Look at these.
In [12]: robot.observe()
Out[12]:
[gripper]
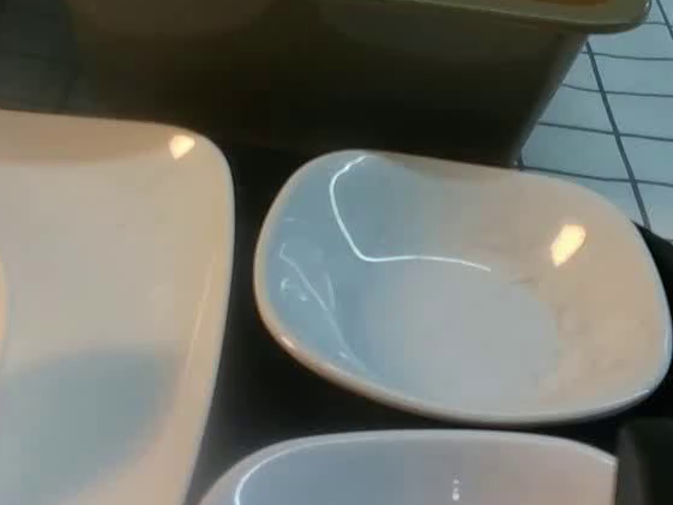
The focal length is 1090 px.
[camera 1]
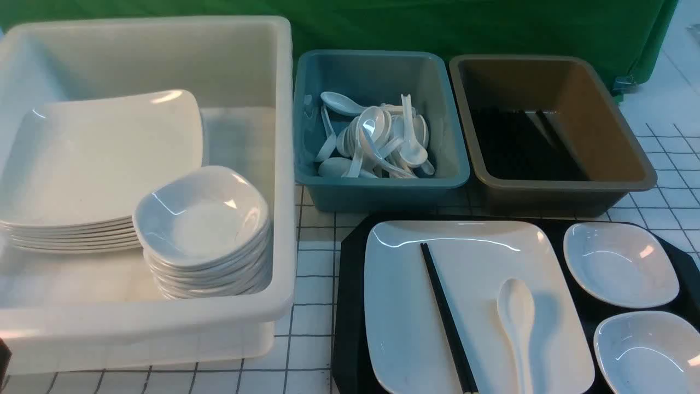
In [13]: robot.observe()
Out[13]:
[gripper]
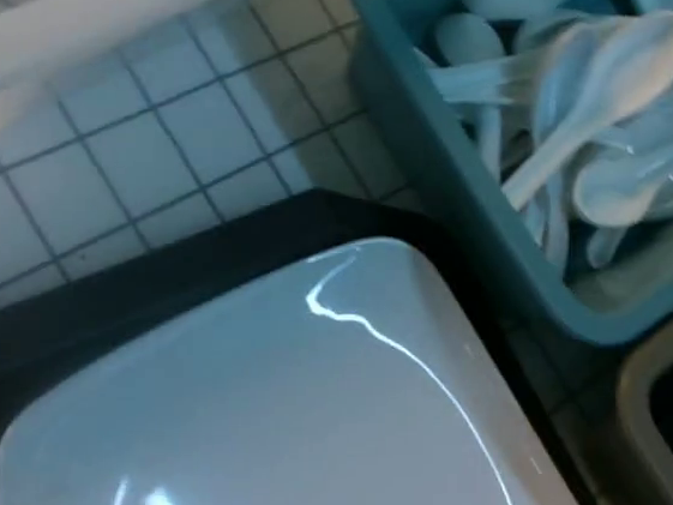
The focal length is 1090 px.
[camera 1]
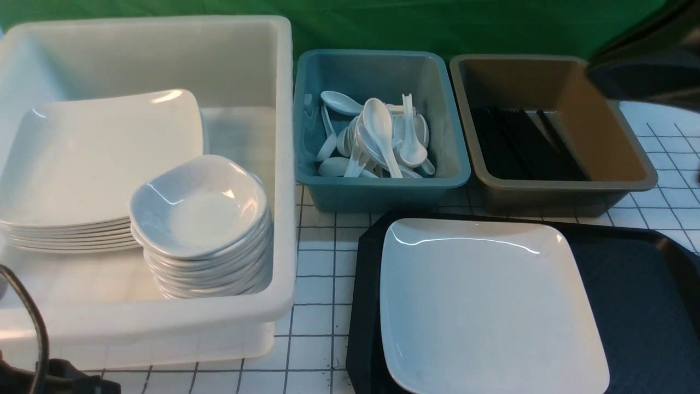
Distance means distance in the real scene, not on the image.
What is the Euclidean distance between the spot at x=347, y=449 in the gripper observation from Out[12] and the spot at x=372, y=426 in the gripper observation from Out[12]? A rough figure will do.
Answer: 49 millimeters
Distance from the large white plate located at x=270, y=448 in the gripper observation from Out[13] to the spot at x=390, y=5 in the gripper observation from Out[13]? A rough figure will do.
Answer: 225 millimeters
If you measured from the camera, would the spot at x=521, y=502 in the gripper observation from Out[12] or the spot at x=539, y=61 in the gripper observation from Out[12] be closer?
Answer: the spot at x=521, y=502 in the gripper observation from Out[12]
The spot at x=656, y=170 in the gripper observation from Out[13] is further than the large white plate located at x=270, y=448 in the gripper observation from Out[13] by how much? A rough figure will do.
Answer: 77 millimeters
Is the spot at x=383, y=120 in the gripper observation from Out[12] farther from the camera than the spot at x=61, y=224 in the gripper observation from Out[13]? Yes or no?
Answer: no
